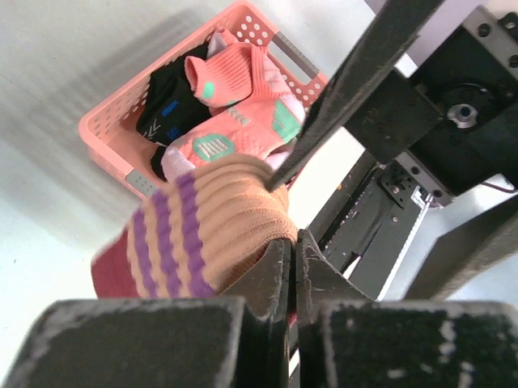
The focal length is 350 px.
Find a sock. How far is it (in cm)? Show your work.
Position in the image: (173, 113)
Edge pixels: (159, 67), (197, 124)
Apparent size = sqrt((197 - 159)**2 + (124 - 67)**2) = 69 px
True size ~ 8.3 cm
Distance from the camera = focal length * true size / apparent size = 350 * 8.3 / 69 = 42.1 cm
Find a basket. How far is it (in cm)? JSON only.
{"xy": [123, 165], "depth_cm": 32.8}
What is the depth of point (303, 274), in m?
0.09
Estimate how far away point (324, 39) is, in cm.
65.7
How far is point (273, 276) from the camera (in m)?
0.09
